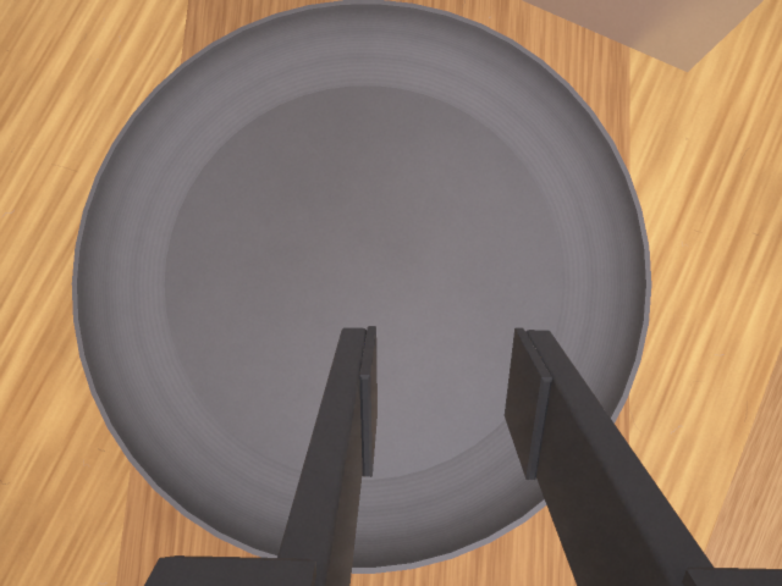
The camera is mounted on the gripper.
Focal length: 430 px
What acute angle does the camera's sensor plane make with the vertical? 83 deg
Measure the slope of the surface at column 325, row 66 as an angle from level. 21 deg
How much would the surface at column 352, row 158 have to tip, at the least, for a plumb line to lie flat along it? 90 deg
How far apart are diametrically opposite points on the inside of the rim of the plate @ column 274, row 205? 0.219 meters
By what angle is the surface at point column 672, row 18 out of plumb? 0 deg
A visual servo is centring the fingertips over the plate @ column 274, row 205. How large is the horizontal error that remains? 0.045 meters
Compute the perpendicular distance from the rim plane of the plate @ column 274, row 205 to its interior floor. 0.018 meters
